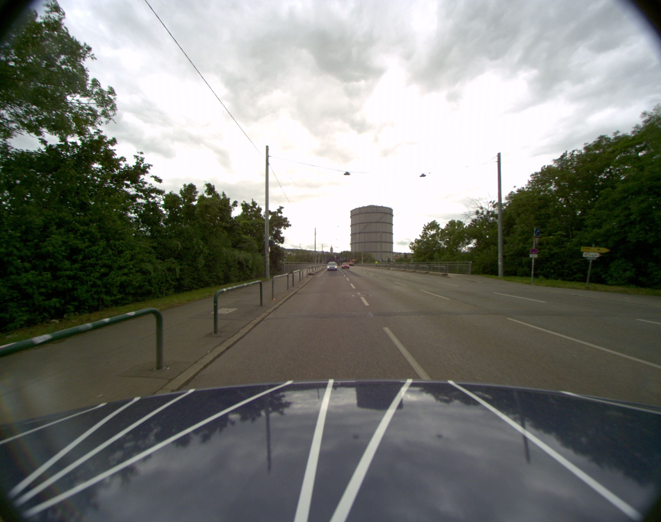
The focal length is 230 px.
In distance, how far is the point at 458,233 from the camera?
3068cm

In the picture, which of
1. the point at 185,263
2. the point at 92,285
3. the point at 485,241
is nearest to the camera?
the point at 92,285

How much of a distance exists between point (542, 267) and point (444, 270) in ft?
32.9

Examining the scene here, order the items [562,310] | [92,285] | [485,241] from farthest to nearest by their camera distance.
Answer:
[485,241]
[562,310]
[92,285]

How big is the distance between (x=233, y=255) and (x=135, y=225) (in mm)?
5833

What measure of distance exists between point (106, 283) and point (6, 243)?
6.68ft

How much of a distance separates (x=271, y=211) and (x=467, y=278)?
19.8 meters

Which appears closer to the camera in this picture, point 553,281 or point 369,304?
point 369,304

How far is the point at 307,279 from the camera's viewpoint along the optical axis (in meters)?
19.8

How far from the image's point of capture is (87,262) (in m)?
6.00

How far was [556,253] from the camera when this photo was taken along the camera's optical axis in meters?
19.3

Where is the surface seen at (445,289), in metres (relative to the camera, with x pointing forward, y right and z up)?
(13.63, 6.65, -1.50)

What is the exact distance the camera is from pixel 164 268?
8683mm

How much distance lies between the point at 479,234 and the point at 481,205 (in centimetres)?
439

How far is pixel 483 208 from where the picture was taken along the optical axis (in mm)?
26095

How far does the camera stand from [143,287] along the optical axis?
8.12m

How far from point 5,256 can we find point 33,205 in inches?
76.8

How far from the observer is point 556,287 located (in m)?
15.9

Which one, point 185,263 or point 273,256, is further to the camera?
point 273,256

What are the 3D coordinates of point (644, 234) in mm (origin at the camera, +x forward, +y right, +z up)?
(14109, 18985, 1763)

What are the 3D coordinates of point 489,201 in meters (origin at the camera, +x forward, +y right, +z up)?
(25.01, 16.95, 6.64)

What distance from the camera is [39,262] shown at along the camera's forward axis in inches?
201

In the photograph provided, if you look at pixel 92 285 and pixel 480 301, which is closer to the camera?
pixel 92 285
